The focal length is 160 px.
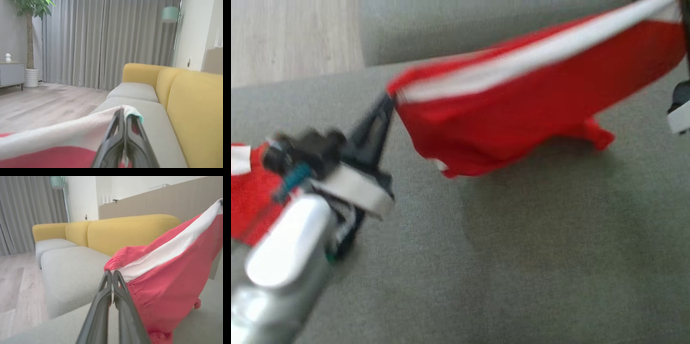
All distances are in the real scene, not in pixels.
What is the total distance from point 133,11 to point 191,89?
3.028 metres

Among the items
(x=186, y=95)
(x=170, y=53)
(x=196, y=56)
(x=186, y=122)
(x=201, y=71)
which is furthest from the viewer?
(x=170, y=53)

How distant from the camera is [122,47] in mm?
3607

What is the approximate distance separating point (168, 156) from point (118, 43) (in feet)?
10.518

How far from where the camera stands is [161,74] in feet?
7.243

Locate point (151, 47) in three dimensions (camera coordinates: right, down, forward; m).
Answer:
(0.855, -0.765, 3.483)

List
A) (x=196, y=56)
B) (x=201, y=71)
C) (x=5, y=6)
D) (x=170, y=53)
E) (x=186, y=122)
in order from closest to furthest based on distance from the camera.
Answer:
(x=186, y=122)
(x=201, y=71)
(x=196, y=56)
(x=5, y=6)
(x=170, y=53)

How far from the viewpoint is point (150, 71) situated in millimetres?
2689

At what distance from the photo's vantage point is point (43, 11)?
3073mm

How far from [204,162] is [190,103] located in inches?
13.91

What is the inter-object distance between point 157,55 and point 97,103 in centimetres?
174.1

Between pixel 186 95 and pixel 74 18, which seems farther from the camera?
pixel 74 18

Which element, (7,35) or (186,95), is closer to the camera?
(186,95)

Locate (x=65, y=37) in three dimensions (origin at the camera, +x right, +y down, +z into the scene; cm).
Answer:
(-101.4, -101.3, 383.0)

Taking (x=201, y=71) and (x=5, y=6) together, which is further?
(x=5, y=6)

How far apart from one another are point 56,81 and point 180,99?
11.173 feet

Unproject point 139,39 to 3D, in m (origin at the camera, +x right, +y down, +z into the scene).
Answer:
(0.605, -0.930, 3.519)

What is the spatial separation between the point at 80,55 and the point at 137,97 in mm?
2474

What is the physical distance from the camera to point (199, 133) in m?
0.607

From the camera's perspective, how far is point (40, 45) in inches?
153.46

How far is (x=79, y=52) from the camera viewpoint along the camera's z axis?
3.799 meters

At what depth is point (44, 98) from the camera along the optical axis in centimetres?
263.8

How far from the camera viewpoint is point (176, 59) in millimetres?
2906
